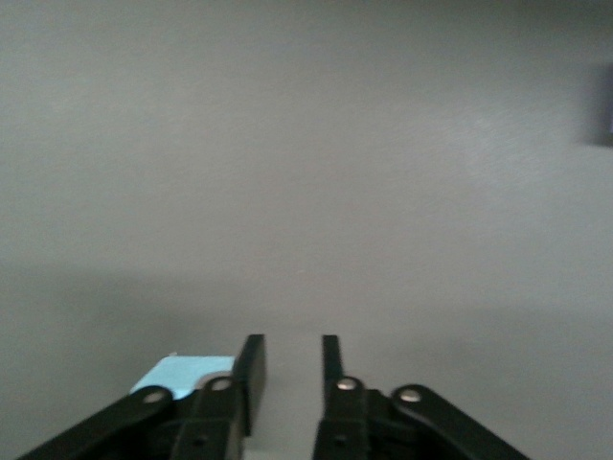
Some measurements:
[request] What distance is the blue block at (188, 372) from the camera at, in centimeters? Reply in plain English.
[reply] It's 24.8 centimetres away.
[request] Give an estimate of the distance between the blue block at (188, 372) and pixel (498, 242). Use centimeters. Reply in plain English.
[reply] Best guess: 26.0 centimetres.
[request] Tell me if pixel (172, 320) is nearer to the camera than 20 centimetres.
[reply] No
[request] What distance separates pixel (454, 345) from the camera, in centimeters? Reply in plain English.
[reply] 31.2 centimetres, roughly.
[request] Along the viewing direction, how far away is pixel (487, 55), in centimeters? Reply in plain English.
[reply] The depth is 29.8 centimetres.
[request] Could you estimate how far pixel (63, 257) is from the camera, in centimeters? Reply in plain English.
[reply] Close to 31.0 centimetres.
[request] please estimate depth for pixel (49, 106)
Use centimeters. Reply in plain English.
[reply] Maybe 30.3 centimetres.
